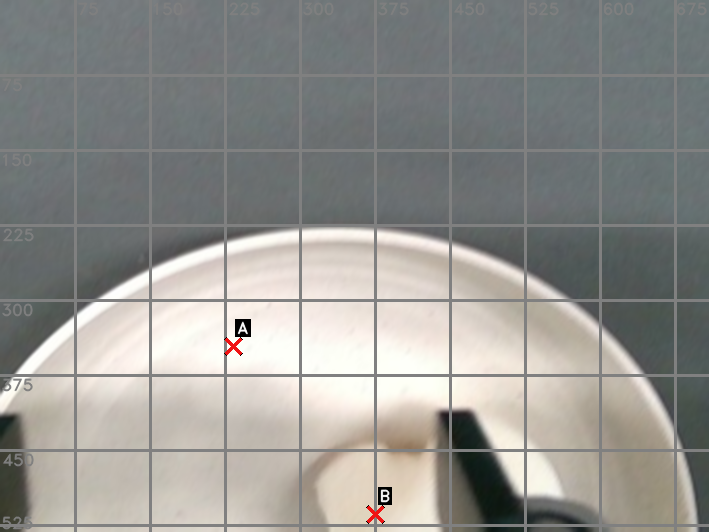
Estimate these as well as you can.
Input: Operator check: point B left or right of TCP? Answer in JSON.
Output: {"estimate": "right"}
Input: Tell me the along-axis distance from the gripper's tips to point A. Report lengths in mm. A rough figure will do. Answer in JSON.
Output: {"estimate_mm": 53}
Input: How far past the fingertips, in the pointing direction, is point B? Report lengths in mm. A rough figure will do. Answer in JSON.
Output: {"estimate_mm": 43}
